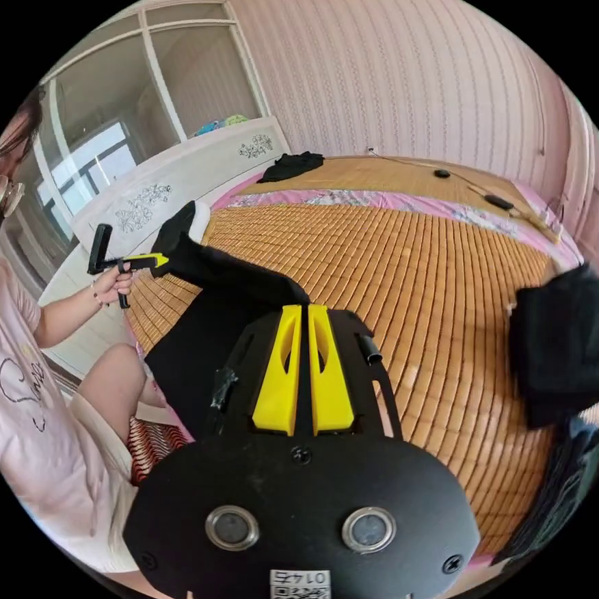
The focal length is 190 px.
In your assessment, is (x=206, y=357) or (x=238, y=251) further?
(x=238, y=251)

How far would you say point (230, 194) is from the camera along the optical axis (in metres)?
1.436

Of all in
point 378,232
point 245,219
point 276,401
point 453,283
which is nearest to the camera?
point 276,401

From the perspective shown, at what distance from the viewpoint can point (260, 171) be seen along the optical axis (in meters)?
1.610

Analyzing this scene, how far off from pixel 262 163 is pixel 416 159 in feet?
4.586

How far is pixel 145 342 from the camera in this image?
531mm

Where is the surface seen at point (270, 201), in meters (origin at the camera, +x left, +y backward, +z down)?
(0.174, -1.052, -0.582)

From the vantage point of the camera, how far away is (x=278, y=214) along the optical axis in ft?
2.866

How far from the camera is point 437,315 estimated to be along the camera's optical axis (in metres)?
0.347

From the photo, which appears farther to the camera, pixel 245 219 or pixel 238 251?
pixel 245 219

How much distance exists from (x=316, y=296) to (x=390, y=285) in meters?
0.183

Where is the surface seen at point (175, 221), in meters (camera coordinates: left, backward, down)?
(0.650, -0.839, -0.412)

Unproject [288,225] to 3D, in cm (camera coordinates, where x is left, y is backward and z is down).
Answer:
(4.8, -76.2, -30.4)

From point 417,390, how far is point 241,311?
1.428 feet

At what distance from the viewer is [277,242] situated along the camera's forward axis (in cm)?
69.5

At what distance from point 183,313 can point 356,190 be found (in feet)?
3.163

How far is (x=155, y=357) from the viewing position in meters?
0.474

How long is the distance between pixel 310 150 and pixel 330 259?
185.9 cm

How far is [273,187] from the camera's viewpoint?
127.1 cm

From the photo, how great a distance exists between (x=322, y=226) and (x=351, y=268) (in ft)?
0.897

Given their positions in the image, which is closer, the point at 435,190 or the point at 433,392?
the point at 433,392

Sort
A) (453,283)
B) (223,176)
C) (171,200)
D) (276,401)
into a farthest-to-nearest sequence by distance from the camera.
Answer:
1. (223,176)
2. (171,200)
3. (453,283)
4. (276,401)

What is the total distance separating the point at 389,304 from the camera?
39.9 centimetres
